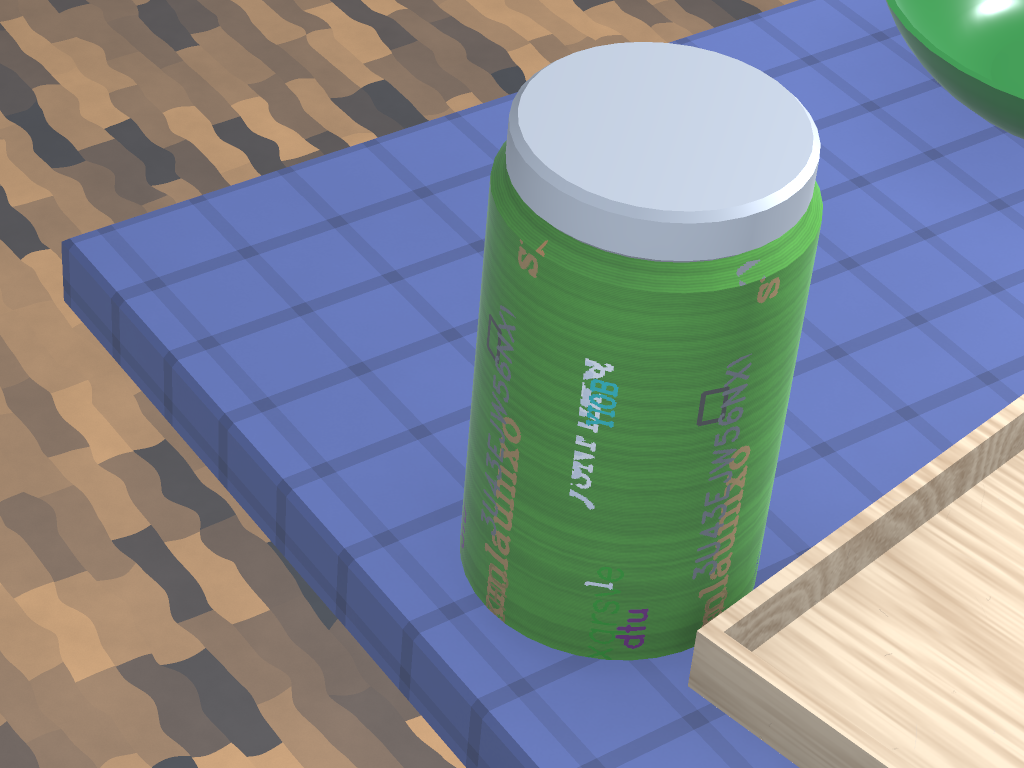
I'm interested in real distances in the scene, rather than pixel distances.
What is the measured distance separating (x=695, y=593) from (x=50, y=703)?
1013 millimetres

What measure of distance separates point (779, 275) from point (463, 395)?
0.177 metres

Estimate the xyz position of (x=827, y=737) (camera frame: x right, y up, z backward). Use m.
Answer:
(0.080, -0.089, -0.669)

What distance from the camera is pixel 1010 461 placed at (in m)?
0.777

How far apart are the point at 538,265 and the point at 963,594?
0.177m

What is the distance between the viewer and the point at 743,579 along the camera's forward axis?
708mm

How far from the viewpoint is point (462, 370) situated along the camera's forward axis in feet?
2.622

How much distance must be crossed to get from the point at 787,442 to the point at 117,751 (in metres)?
0.912

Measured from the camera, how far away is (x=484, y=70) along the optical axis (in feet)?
7.279

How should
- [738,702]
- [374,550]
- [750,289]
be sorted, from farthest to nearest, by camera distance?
[374,550] > [738,702] > [750,289]

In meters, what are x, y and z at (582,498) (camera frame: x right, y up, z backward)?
(0.018, -0.029, -0.668)

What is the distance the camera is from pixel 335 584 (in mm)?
745

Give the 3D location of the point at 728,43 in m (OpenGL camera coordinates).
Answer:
(0.078, 0.122, -0.951)

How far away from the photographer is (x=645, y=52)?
0.665 meters

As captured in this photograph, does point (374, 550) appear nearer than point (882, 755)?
No

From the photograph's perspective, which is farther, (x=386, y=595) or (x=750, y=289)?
(x=386, y=595)

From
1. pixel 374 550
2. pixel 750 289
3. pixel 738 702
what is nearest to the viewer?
pixel 750 289

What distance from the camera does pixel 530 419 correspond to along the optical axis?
0.662m

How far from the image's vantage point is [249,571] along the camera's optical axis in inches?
68.53

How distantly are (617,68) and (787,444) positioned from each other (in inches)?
6.60

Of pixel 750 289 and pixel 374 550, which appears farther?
pixel 374 550

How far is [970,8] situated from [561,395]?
14.74 inches

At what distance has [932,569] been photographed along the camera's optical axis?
29.11 inches
